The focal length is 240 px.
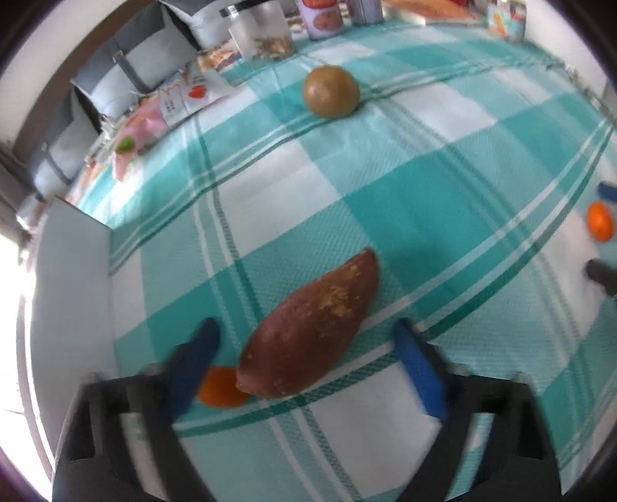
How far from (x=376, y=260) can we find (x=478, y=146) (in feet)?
0.433

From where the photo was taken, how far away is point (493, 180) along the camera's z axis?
0.123 metres

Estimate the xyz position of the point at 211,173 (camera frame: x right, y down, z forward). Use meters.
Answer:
(-0.086, -0.076, 0.198)

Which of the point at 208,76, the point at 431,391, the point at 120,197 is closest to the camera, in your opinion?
the point at 431,391

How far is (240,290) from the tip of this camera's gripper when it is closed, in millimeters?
48

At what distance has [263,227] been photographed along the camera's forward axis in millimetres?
159

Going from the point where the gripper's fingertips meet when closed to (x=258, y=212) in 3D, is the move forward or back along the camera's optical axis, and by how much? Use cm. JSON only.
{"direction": "forward", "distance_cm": 3.4}

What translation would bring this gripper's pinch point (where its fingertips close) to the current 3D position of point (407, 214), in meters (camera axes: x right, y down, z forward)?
(0.061, -0.060, 0.003)

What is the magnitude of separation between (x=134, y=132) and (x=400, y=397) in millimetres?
401

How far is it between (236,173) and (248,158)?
1.7 centimetres

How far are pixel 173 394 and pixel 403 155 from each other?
18.6 cm

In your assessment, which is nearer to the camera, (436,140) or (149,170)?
(436,140)

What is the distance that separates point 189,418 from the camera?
0.411ft

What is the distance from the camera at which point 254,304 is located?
0.142 meters

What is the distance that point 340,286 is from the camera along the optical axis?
4.07 inches

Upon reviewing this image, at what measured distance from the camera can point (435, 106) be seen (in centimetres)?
15.7

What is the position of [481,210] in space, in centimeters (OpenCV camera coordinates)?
(11.2, -2.9, 11.9)

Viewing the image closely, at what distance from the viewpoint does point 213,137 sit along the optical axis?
22.2 cm

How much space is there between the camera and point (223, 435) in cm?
11.6

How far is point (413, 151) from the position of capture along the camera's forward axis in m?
0.147

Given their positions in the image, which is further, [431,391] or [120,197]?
[120,197]

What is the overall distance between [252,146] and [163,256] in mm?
124

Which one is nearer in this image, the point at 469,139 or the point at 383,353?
the point at 383,353

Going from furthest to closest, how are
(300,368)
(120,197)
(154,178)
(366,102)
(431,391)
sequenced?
1. (120,197)
2. (154,178)
3. (366,102)
4. (300,368)
5. (431,391)

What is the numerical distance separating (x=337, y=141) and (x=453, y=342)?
0.519ft

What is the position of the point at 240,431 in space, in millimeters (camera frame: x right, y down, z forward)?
(-41, 110, 116)

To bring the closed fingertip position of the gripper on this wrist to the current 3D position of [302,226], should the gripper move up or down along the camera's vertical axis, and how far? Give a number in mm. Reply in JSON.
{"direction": "up", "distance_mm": 54}
